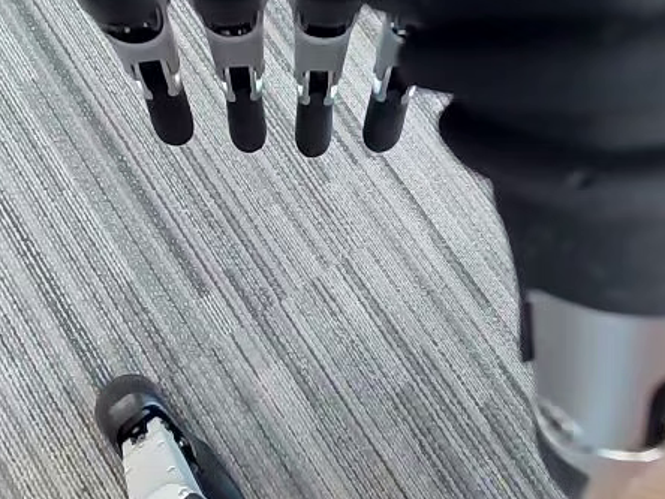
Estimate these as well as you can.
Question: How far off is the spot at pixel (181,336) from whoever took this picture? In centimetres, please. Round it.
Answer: 45cm

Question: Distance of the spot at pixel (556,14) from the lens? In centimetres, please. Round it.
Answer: 4cm

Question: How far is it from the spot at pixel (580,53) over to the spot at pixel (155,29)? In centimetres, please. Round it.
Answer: 11cm

